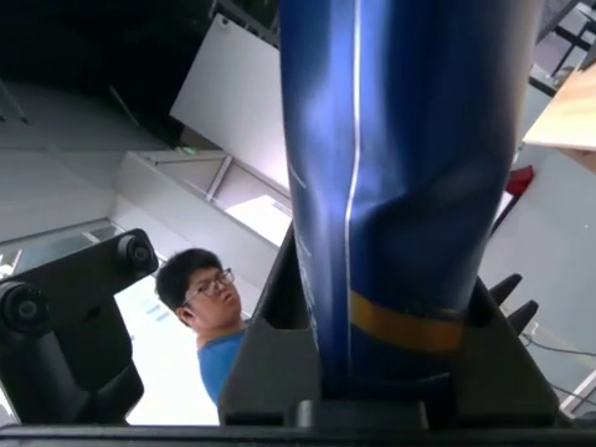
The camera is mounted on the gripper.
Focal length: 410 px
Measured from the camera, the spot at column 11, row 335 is 15.9 centimeters away.
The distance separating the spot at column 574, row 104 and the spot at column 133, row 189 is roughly 244.0 centimeters.
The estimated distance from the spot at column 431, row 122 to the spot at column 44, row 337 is 19.1 centimeters.
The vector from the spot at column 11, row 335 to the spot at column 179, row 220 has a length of 249.4 centimeters.
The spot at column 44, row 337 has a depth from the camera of 18.0 centimeters.
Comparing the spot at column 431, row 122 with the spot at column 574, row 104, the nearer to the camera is the spot at column 431, row 122.
